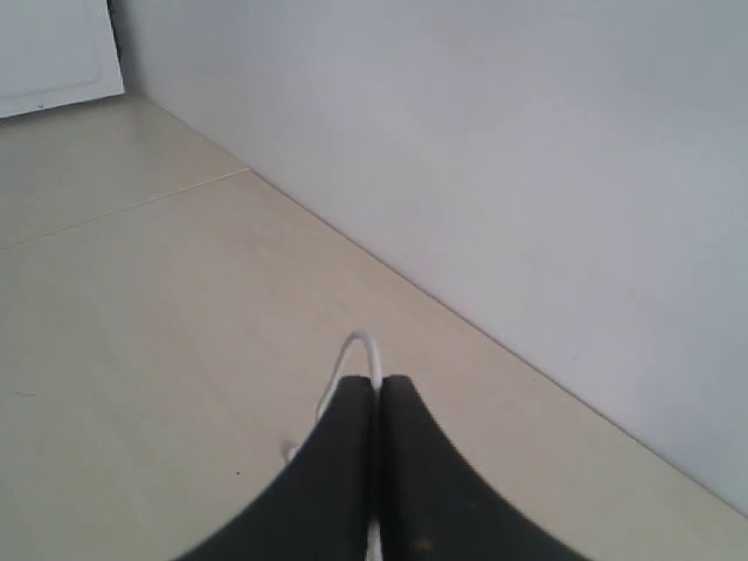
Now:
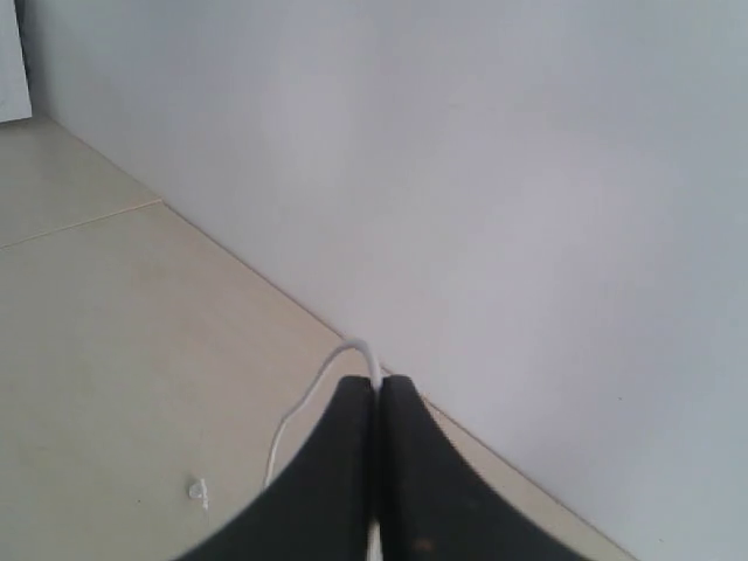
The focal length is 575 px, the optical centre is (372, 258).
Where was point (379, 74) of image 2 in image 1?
out of view
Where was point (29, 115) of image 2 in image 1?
[122, 91]
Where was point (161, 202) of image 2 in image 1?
[249, 171]
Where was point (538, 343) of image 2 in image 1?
[679, 298]
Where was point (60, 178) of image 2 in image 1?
[152, 150]
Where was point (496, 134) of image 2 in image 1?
[629, 47]
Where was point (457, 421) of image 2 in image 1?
[573, 392]
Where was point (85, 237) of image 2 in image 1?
[177, 206]
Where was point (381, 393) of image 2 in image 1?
on the gripper
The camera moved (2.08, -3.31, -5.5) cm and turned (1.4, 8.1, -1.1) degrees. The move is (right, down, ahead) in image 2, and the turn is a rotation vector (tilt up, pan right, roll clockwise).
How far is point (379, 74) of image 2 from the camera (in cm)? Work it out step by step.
Same point in image 1: out of view, so can't triangulate
Depth by eye ≈ 58.1 cm
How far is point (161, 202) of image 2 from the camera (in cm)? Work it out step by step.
Same point in image 1: (249, 171)
Lens distortion: small
Corrected for the turn = (249, 171) rotated by (-1.4, -8.1, 1.1) degrees = (163, 179)
Shift in y = 179 − 202 = -23 px
Pixels from centre = 179 − 258 = -79 px
Depth = (focal length × move down − pixels from centre × move ahead) / shift = (575 × (-3.31) − (-79) × (-5.5)) / (-23) = (-1903.25 − 434.5) / (-23) = -2337.75 / (-23) = 101.6 cm
